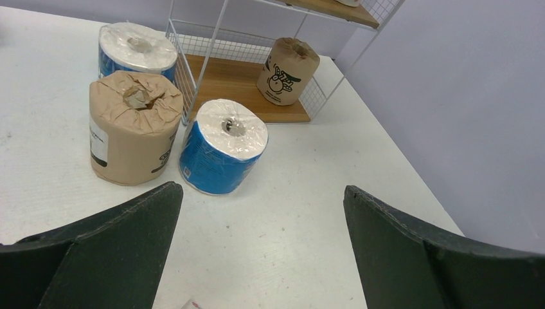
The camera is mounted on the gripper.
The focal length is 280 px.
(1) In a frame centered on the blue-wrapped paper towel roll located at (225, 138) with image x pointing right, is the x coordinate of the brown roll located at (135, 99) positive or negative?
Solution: negative
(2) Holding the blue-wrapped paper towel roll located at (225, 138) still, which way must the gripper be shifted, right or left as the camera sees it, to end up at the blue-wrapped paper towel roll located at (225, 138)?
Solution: left
